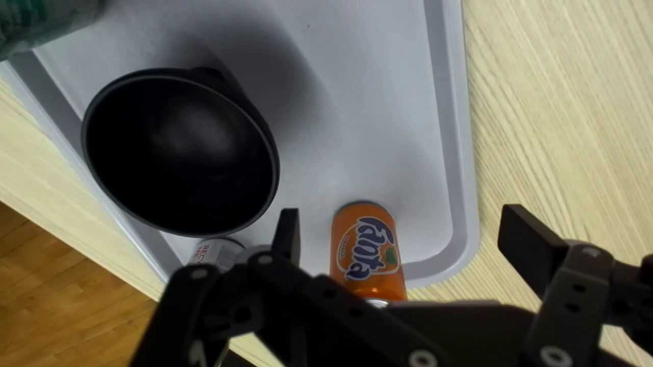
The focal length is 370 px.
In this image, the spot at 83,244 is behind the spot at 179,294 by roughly 10.6 inches.
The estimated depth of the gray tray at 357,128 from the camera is 11.3 inches.
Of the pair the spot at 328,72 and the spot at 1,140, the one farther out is the spot at 1,140.
